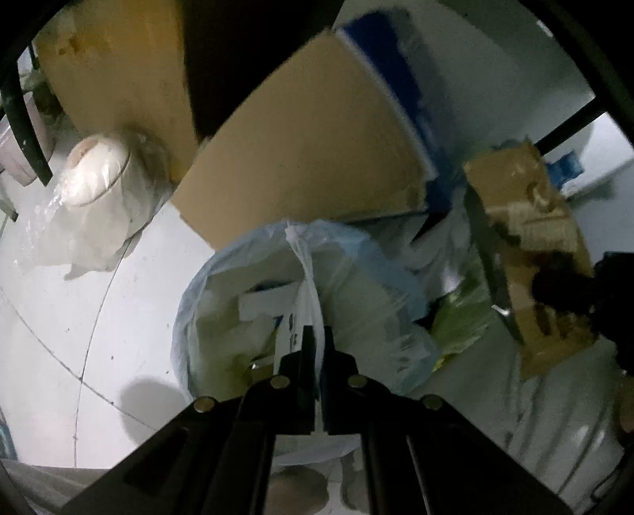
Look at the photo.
[request] What is the distance between the camera and pixel [512, 183]? Answer in inches. No need to be exact. Write numbers in words.
[reply] Three inches
[request] depth of pixel [314, 251]
Answer in inches. No need to be exact. Write numbers in words.
[reply] Ten inches
[request] Give the depth of pixel [396, 143] relative to the camera. Answer in inches. No need to be exact. Write numbers in words.
[reply] Five inches
[request] What is the Euclidean distance between pixel [460, 259] and pixel [396, 143]? Answer in inches. No need to be exact. Write numbers in words.
[reply] Ten inches
